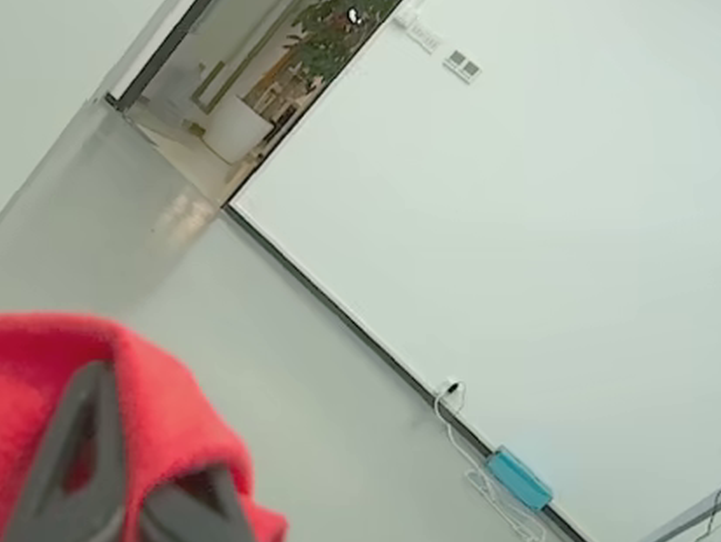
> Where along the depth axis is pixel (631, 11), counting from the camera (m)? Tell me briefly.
3.90 m.
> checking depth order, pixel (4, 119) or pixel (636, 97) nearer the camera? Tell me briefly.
Pixel (4, 119), by the look of it.
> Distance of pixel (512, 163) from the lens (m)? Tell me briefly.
Approximately 3.86 m.
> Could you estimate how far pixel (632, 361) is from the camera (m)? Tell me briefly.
Close to 3.83 m.
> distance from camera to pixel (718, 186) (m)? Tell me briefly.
3.87 m.
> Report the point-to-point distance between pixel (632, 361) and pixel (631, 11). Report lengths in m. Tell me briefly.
Straight line: 1.38 m.
